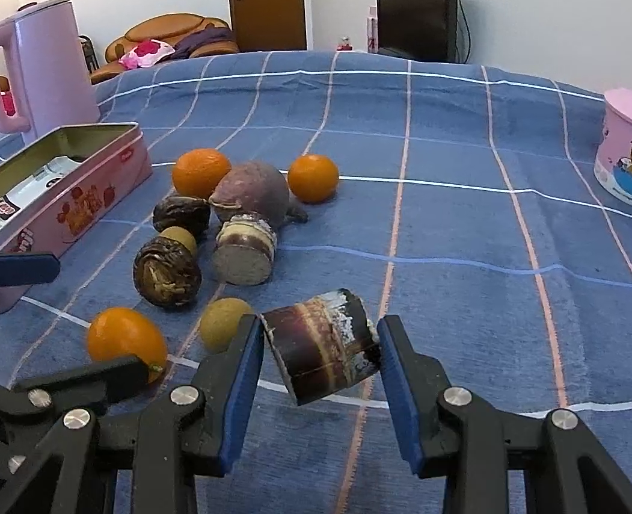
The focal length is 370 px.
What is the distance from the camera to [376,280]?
0.650 ft

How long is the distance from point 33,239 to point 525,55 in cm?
149.7

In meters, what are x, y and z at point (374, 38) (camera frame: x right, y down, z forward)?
(0.373, -1.373, 2.027)

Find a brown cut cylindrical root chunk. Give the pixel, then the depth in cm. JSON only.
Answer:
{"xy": [321, 351], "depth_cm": 10.6}

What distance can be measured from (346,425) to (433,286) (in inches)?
3.51

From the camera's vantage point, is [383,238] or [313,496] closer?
[313,496]

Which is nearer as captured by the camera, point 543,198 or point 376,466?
point 376,466

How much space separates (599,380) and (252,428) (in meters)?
0.158

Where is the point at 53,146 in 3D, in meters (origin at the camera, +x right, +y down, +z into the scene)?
(-0.297, -0.118, 0.326)

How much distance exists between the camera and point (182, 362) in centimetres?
16.2

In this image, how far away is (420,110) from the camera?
1.168 ft

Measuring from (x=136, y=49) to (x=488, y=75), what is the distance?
3547 millimetres

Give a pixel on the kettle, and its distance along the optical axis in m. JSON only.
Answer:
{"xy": [42, 68], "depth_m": 0.354}

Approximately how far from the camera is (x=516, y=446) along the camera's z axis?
0.210 feet

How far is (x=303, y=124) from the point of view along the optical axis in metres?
0.370

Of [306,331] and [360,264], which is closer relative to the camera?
[306,331]

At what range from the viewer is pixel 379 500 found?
0.365ft

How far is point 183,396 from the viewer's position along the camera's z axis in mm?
78

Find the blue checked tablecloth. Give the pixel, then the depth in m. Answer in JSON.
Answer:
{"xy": [492, 297], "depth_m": 0.180}

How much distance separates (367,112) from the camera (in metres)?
0.369
